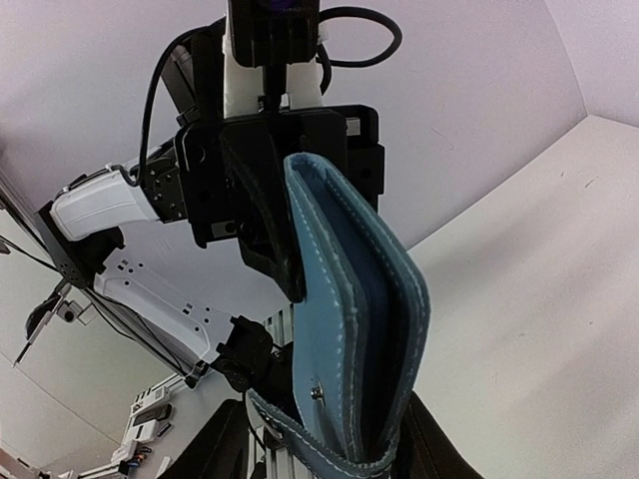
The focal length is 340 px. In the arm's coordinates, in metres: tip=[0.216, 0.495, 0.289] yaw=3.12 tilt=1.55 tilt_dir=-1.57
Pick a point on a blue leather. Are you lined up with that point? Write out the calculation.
Blue leather: pixel (362, 314)
Going straight down, the gripper lands: below the image
Error right in the image: about 0.038 m
Error up in the image: about -0.017 m, ignoring height (the point only appears above the landing spot because of the viewpoint)
Image right, in the arm's axes = (cos(yaw), sin(yaw)) = (cos(3.12), sin(3.12)) = (-1.000, 0.022)
Image up, in the arm's axes = (-sin(yaw), cos(yaw)) = (-0.022, -1.000)
Move = error right * image right + error up * image up = 0.038 * (-1.000, 0.022) + (-0.017) * (-0.022, -1.000) = (-0.038, 0.018) m
Goal = tip + move = (0.216, 0.495) + (-0.038, 0.018) = (0.178, 0.513) m
Distance to move = sqrt((-0.038)^2 + 0.018^2) = 0.042 m
Lined up (within 0.02 m)? 0.042 >= 0.02, so no
